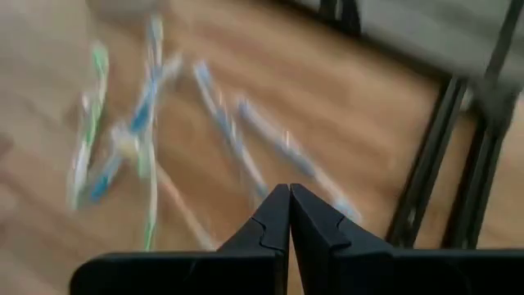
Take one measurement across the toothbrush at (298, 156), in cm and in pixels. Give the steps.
Actual size ≈ 18.6 cm
Endpoints: (239, 99), (361, 217)
Size in the image = √((361 - 239)² + (217 - 99)²) = 170 px
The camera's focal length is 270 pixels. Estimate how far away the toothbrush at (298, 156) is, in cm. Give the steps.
Depth = focal length × actual size / size in the image = 270 × 18.6 / 170 = 29.5 cm
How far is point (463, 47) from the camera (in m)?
0.33
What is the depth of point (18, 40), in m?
0.32
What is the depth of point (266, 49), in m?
0.33
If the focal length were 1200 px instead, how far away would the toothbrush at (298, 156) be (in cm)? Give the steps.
Depth = focal length × actual size / size in the image = 1200 × 18.6 / 170 = 131.3 cm
